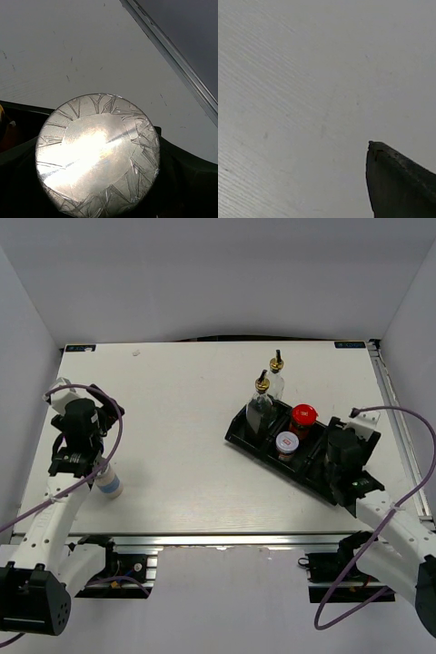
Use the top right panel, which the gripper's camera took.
Input: Which is the far one, pixel <432, 57> or the table at <257, 11>? Answer in a sentence.
Output: Checking pixel <432, 57> against the table at <257, 11>, the farther from the camera turns out to be pixel <432, 57>.
Input: Tell me the distance from the camera to pixel <299, 40>. Answer in a sentence.
Output: The estimated depth of pixel <299, 40> from the camera is 42.5 centimeters.
Input: Camera distance of pixel <397, 26>? Answer in a sentence.
Output: In this image, the depth of pixel <397, 26> is roughly 51.2 centimeters.
